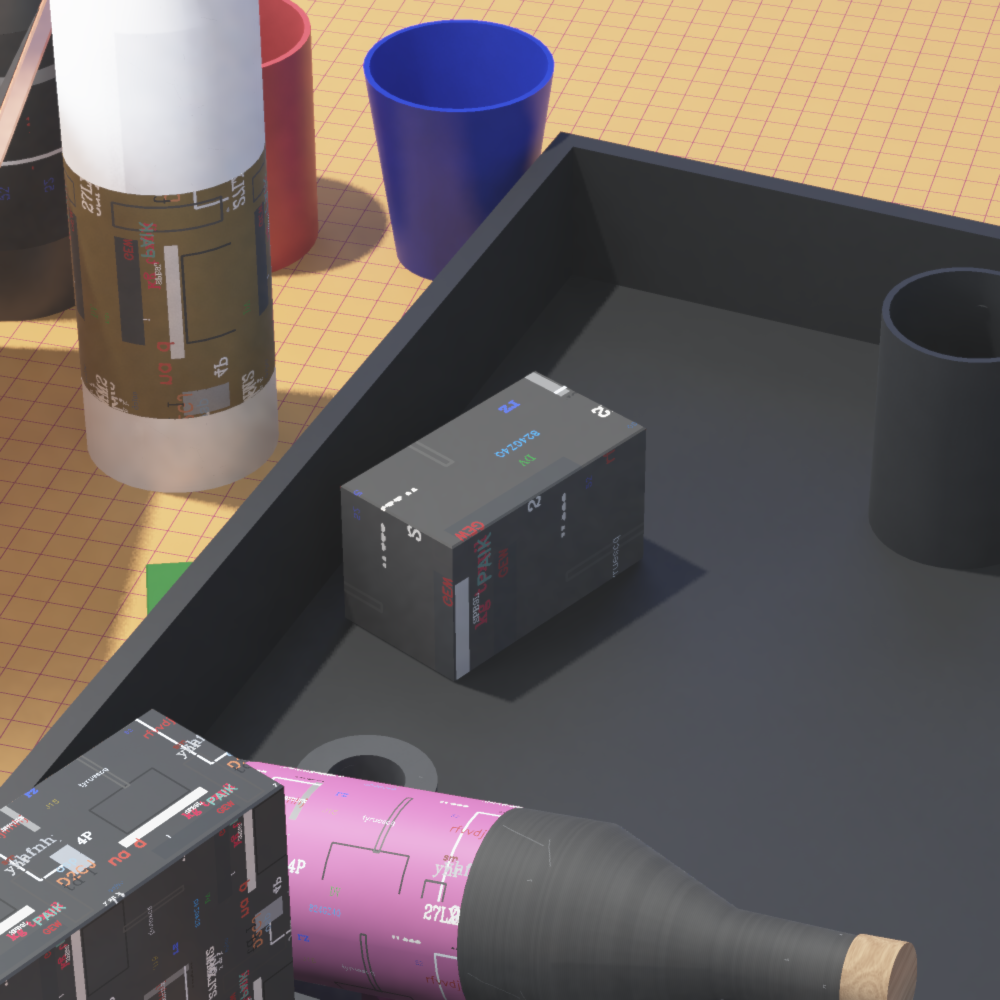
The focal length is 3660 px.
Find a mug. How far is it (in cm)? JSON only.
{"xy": [939, 420], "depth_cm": 154.8}
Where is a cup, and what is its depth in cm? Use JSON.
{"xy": [453, 147], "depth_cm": 172.9}
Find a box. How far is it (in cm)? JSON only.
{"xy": [493, 524], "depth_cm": 150.1}
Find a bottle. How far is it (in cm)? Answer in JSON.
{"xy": [534, 909], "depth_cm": 126.6}
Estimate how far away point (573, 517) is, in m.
1.542
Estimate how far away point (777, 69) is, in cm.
196.1
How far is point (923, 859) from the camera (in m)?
1.434
